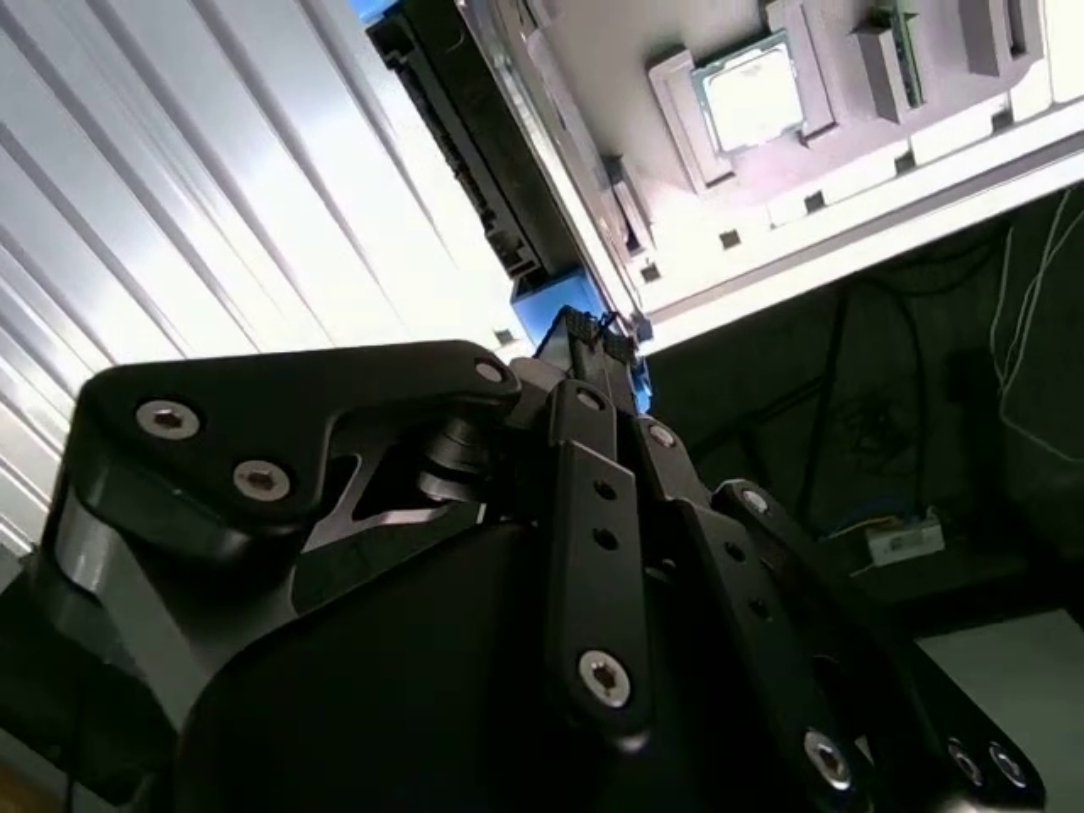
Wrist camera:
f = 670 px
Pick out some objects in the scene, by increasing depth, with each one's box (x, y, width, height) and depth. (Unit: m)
1. black plastic part: [369, 0, 214, 286], 0.136 m
2. blue plastic part: [512, 269, 140, 144], 0.163 m
3. silver computer chip: [693, 32, 112, 122], 0.260 m
4. white cable: [991, 190, 93, 274], 1.228 m
5. white power adapter: [866, 513, 79, 53], 1.408 m

